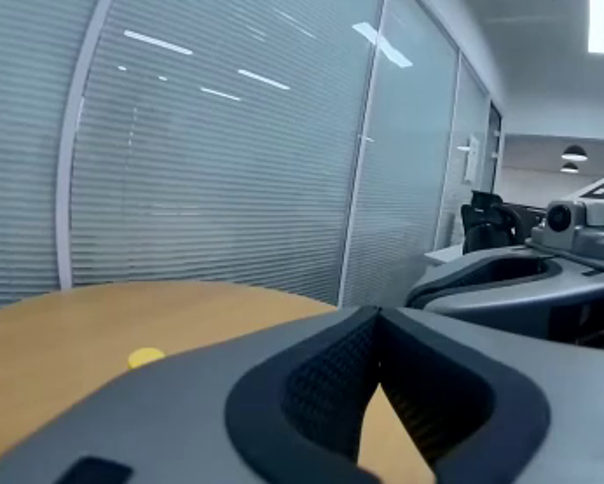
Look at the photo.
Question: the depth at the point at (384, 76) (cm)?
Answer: Approximately 115.5 cm.

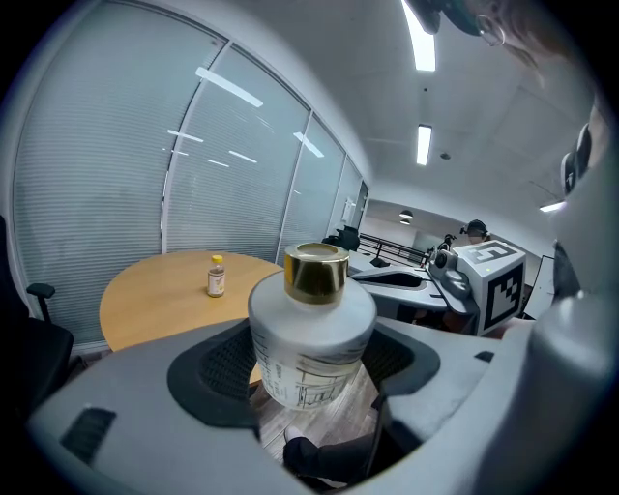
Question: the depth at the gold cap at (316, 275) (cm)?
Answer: Approximately 5.3 cm.

